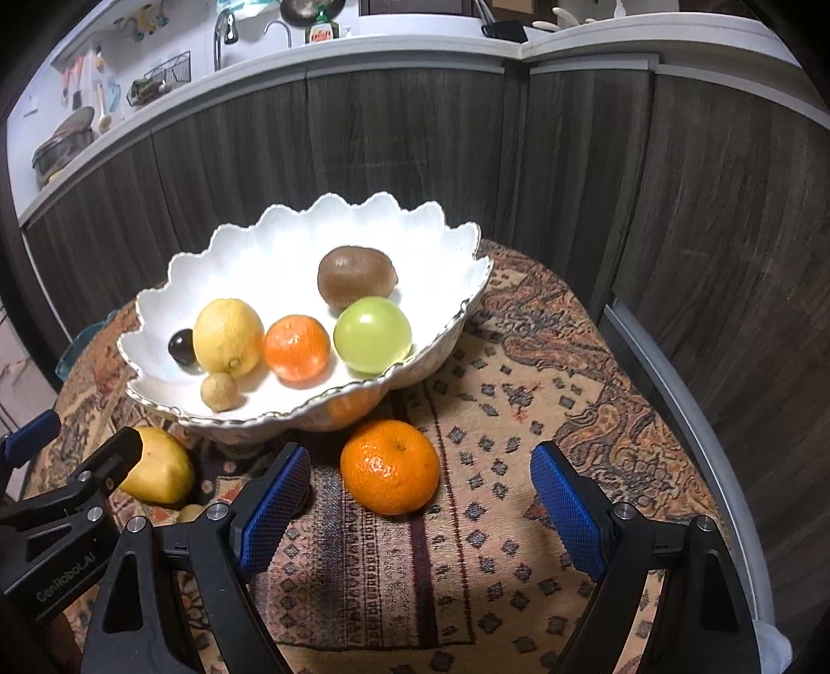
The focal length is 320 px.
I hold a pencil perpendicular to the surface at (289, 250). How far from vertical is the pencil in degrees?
46
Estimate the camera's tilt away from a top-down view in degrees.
50
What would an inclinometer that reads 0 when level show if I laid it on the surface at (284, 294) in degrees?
6
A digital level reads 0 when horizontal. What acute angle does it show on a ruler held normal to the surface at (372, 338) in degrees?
40
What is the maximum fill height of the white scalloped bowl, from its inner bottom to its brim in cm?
6
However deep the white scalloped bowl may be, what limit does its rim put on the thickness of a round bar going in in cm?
28
